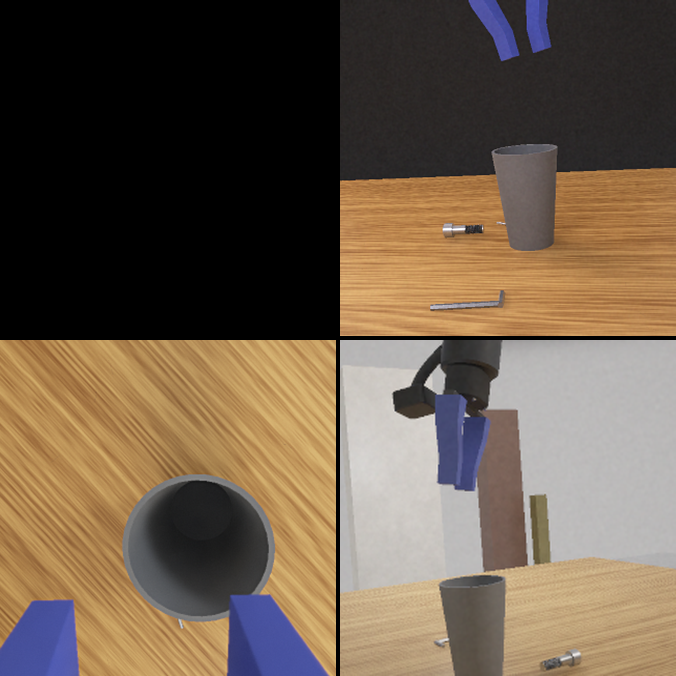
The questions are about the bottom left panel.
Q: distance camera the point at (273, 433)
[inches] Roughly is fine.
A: 12
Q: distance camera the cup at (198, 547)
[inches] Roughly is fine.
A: 12
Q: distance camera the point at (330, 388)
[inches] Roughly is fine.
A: 11
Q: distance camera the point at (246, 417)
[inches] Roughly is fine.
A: 12
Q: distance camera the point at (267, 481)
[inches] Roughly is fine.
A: 12
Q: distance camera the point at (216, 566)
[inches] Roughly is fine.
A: 10
